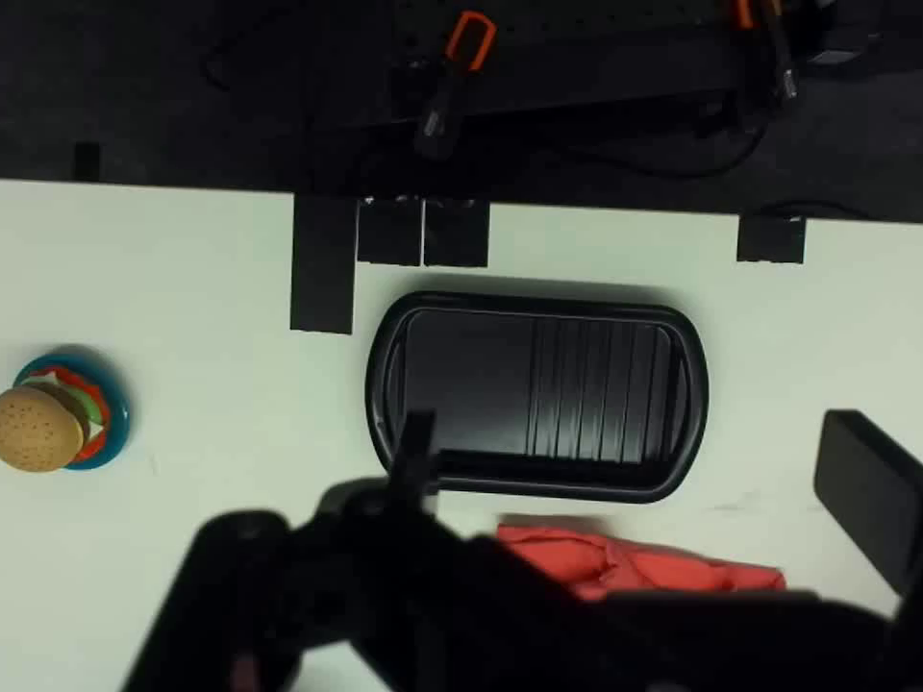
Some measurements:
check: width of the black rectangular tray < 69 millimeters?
no
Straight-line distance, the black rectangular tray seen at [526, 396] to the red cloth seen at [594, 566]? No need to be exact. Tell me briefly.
I get 152 millimeters.
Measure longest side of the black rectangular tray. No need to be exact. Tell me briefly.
Roughly 261 millimeters at its longest.
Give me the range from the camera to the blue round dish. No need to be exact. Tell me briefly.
Somewhere near 574 millimeters.
